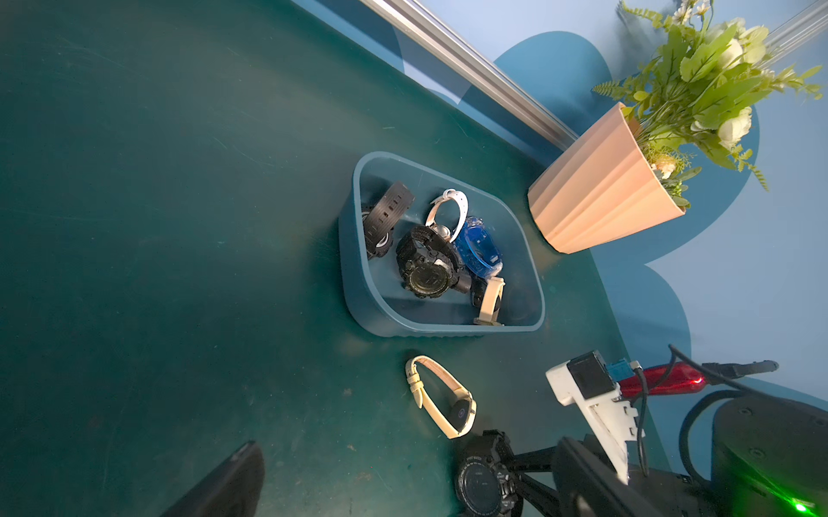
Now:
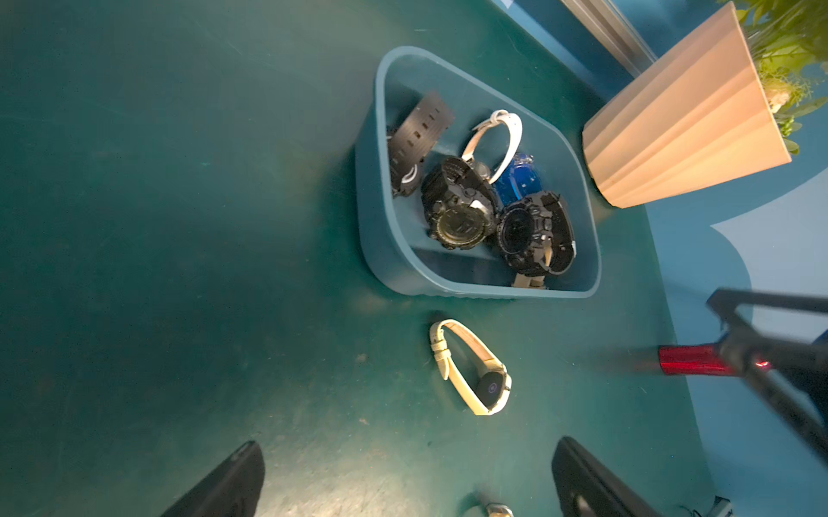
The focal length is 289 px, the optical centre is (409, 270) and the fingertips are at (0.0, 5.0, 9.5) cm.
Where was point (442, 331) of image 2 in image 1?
[415, 366]
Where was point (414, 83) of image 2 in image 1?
[383, 174]
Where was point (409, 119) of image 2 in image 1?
[378, 204]
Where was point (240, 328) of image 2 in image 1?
[247, 371]
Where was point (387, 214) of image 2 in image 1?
[364, 274]
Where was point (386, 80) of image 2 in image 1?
[360, 177]
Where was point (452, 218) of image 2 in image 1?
[421, 273]
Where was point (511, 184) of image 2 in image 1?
[467, 242]
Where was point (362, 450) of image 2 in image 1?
[350, 473]
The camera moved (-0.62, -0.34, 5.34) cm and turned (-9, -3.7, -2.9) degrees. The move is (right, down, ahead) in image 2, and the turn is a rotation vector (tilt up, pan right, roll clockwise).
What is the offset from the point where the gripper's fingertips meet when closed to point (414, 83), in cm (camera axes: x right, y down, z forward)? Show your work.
In image 1: (383, 174)
Lens distortion: small, but non-square pixels can throw off triangulation
Depth by eye ~ 21.1 cm
Right of the camera ~ 0.3 cm
Down from the camera ~ -12.8 cm
Offset = (right, down, depth) - fingertips = (0.3, -12.8, 21.1) - (0.0, 5.0, 9.5) = (0.3, -17.8, 11.6) cm
Between the fingers? no
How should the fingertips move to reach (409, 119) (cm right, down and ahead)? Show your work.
In image 1: (378, 204)
Lens distortion: small, but non-square pixels can throw off triangulation
Depth by eye ~ 18.4 cm
Right of the camera ~ -0.1 cm
Down from the camera ~ -9.0 cm
Offset = (right, down, depth) - fingertips = (-0.1, -9.0, 18.4) - (0.0, 5.0, 9.5) = (-0.1, -14.0, 8.9) cm
Between the fingers? no
